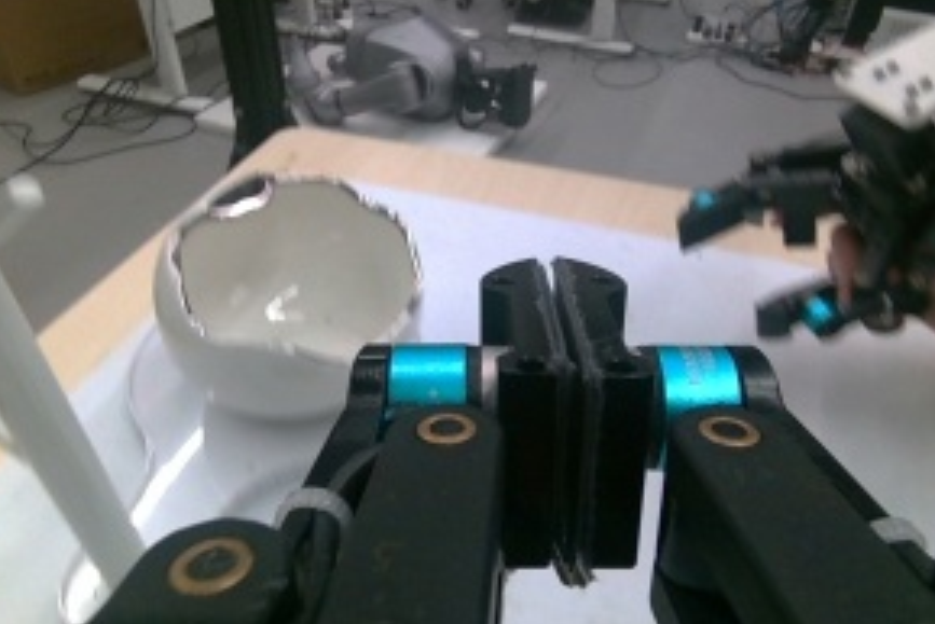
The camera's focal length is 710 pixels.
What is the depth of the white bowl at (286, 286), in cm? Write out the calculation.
Real size ≈ 13.5 cm
Edge pixels: (197, 382), (365, 198)
Size in pixels = √((365 - 197)² + (382 - 198)²) = 249 px
Depth = focal length · real size / size in pixels = 710 · 13.5 / 249 = 38.5 cm
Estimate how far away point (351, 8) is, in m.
2.879
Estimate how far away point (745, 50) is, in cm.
272.4
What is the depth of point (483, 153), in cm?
195.8
